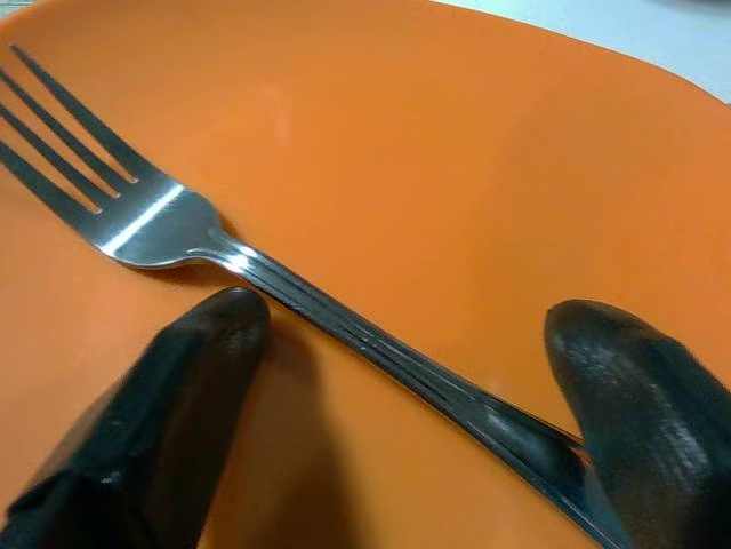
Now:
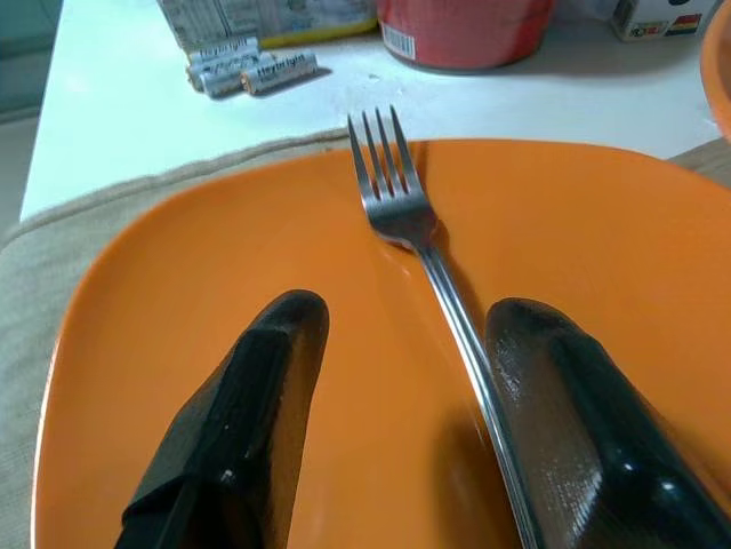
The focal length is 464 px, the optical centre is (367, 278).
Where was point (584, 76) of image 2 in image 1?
out of view
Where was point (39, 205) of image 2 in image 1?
out of view
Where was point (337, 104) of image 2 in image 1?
out of view
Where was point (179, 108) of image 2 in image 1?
out of view
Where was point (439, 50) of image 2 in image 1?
out of view
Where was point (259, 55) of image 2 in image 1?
out of view
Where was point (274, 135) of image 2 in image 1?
out of view
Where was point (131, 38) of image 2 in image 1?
out of view
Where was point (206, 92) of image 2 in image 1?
out of view
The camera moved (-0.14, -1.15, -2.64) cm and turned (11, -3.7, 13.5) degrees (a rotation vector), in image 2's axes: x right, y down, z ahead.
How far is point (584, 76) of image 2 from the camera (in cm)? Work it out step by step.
Match in image 1: out of view, so can't triangulate
Depth by eye ≈ 26.6 cm
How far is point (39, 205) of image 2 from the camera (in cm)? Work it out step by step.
Match in image 1: out of view, so can't triangulate
Depth by eye ≈ 22.4 cm
